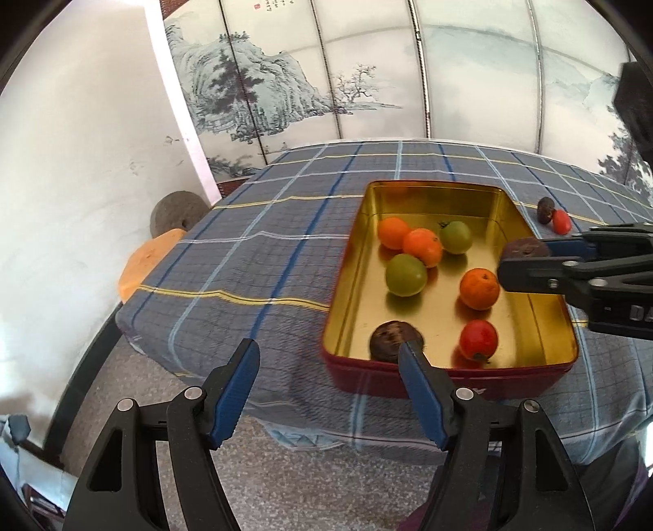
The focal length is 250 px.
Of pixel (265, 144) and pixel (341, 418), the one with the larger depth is pixel (265, 144).
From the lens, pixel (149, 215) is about 126 cm away.
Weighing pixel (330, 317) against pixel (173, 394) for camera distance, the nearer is pixel (330, 317).
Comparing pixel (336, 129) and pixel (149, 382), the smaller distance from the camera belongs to pixel (149, 382).
